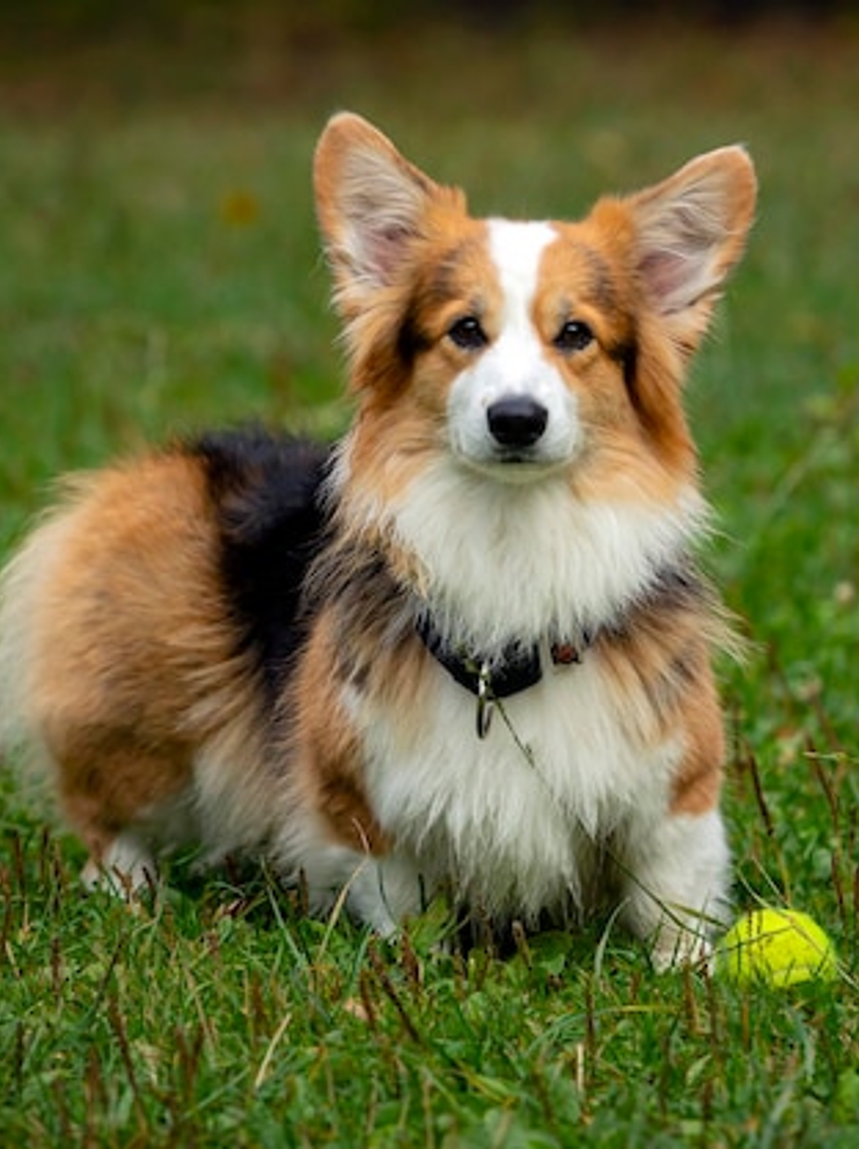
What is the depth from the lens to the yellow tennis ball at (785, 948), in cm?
341.8
